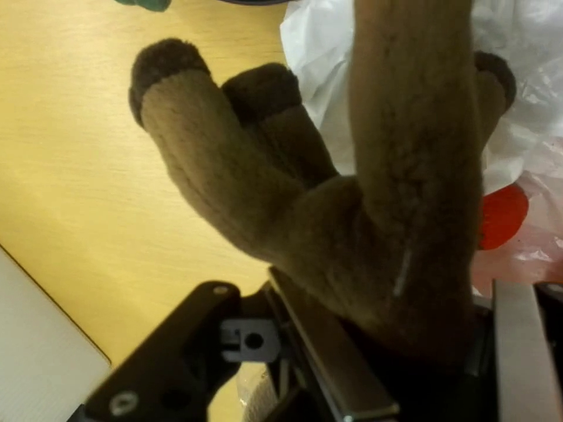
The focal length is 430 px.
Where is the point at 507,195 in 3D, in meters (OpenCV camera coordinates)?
(0.135, -0.009, 0.265)

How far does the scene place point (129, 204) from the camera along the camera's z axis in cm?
45.1

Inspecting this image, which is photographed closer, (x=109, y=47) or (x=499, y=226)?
(x=499, y=226)

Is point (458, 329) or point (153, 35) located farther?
point (153, 35)

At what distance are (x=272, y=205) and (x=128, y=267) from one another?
1.463 feet

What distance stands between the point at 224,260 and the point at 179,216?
0.06 meters

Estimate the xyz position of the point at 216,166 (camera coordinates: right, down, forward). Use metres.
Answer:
(-0.017, -0.011, 0.110)

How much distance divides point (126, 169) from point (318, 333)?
0.37 m

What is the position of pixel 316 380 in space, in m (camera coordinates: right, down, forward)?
(0.007, 0.034, 0.087)

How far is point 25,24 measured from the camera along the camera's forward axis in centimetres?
37.9

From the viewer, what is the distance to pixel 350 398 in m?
0.07

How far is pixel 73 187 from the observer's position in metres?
0.47

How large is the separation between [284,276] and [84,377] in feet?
1.98

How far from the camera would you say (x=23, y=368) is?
54.9 cm

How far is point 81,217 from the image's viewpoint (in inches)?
19.53

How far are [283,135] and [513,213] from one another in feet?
0.62

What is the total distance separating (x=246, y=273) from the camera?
0.43 m

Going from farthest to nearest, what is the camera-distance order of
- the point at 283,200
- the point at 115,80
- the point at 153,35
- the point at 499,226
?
the point at 115,80 → the point at 153,35 → the point at 499,226 → the point at 283,200

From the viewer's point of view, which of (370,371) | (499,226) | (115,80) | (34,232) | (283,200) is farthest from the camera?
(34,232)

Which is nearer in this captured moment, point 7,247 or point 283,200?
point 283,200

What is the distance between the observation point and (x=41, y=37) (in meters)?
0.38

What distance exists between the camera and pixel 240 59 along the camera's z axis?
12.42 inches

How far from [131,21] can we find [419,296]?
1.082ft
